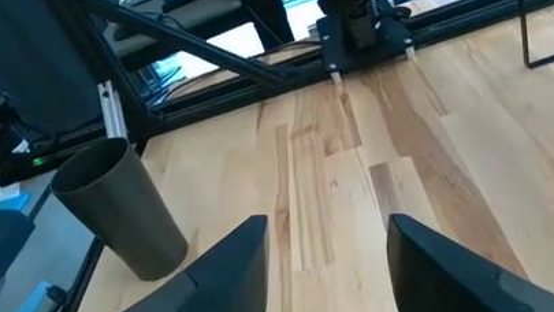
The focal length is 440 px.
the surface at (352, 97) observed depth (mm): 583
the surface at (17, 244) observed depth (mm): 1324
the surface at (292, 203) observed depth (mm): 461
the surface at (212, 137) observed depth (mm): 635
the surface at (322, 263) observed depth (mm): 384
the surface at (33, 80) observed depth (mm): 2498
